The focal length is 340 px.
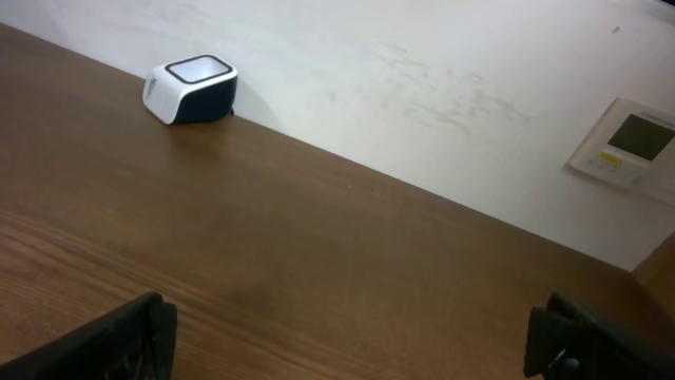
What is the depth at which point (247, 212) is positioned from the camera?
15.76 inches

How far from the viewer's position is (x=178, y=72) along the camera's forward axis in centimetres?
51.8

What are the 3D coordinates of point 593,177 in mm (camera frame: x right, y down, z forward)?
(453, -19, 593)

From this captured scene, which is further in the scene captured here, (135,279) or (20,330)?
(135,279)

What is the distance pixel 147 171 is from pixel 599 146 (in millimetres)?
685

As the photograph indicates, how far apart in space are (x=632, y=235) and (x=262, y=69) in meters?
0.742

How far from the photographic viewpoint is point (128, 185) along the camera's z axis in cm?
37.0

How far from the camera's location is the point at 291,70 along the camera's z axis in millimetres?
584

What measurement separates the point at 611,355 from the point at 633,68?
2.088 ft

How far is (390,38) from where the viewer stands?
21.34 inches

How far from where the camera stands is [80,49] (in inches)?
24.37

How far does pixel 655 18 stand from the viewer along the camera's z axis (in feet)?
1.589

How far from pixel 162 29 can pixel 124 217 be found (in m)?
0.408

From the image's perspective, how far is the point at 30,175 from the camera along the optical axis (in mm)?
331

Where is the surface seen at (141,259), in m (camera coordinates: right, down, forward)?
(-0.167, 0.061, 0.295)

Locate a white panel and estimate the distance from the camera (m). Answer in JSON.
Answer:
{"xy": [628, 141], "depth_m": 0.557}

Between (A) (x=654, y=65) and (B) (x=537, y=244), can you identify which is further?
(B) (x=537, y=244)

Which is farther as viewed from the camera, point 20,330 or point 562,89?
point 562,89
